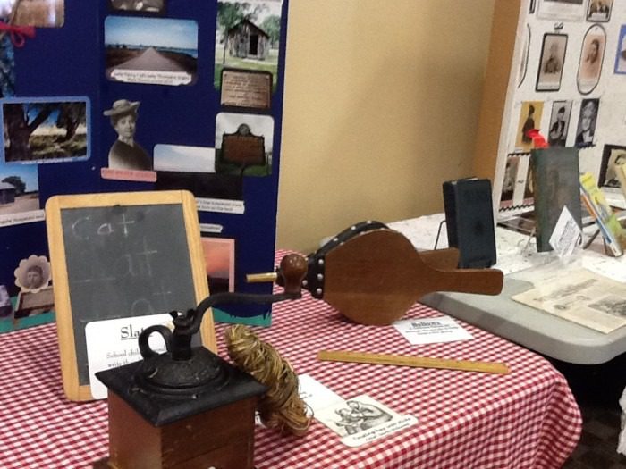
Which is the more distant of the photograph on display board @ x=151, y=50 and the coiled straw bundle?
The photograph on display board sits farther back.

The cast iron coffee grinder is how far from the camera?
The cast iron coffee grinder sits about 1.31 metres away.

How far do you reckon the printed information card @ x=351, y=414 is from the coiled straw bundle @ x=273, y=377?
About 0.17 metres apart.

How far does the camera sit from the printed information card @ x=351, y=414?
The printed information card @ x=351, y=414 sits about 1.52 metres away.

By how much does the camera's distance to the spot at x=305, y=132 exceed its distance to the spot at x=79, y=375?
The spot at x=305, y=132 is 0.81 metres farther back.

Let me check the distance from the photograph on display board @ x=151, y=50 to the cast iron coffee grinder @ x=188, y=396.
The distance is about 0.59 metres.

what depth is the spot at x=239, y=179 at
Around 1.72 metres.

